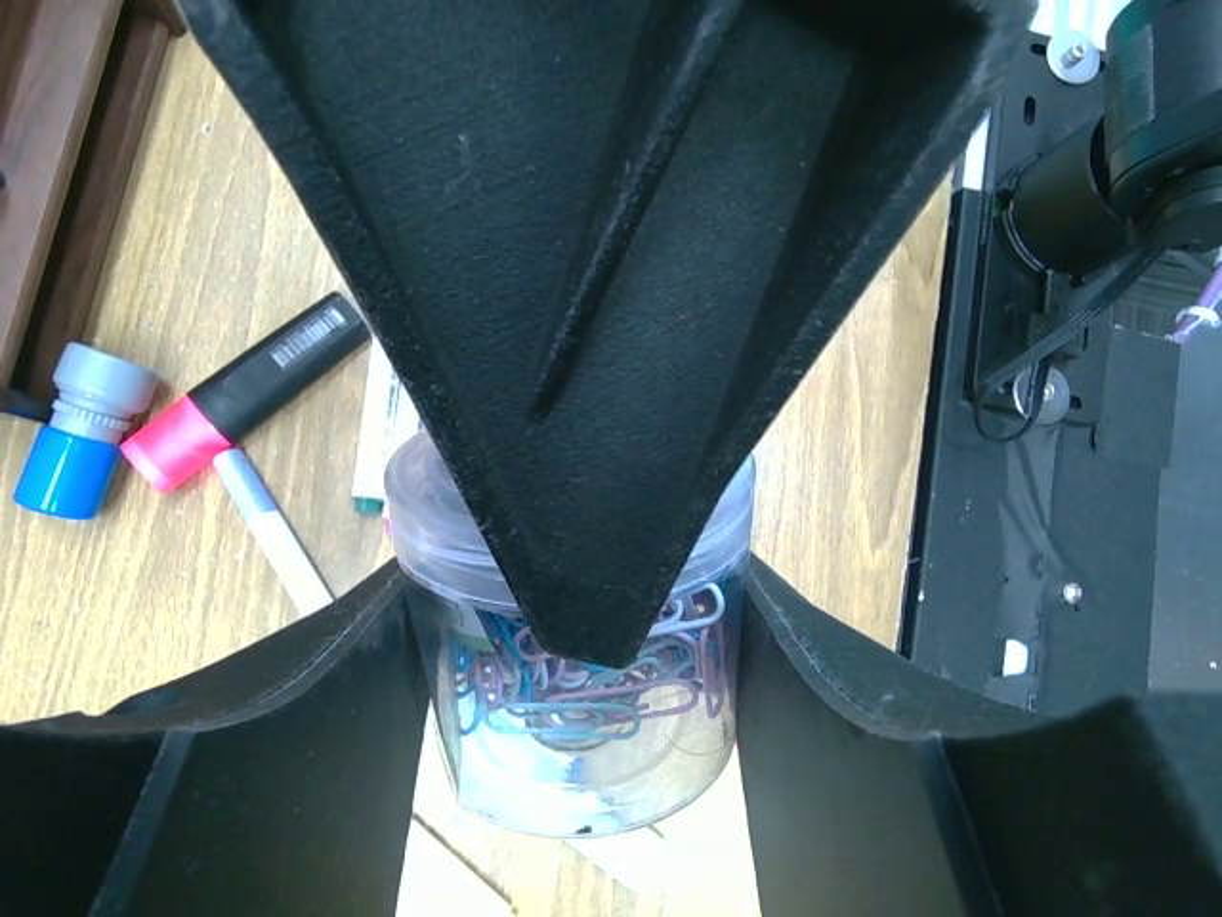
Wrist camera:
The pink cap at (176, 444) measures 3.2 cm across.
